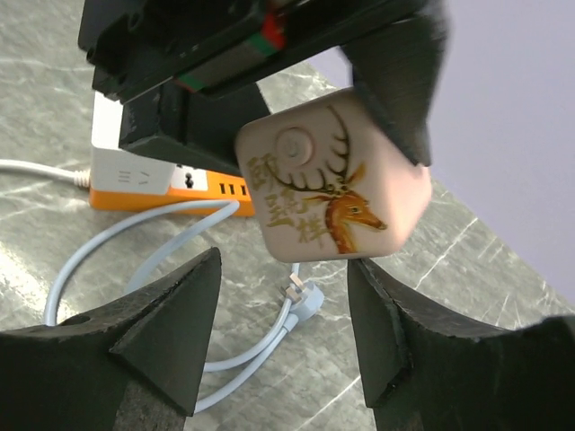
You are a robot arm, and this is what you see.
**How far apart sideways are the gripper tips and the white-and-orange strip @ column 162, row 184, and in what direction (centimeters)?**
Something like 10.5 centimeters to the left.

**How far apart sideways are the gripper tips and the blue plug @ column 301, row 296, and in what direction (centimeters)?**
Something like 1.1 centimeters to the right.

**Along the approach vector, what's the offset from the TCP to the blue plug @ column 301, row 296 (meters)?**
Approx. 0.072 meters.

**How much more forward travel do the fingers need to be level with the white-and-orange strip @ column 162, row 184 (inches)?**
About 4.9 inches.

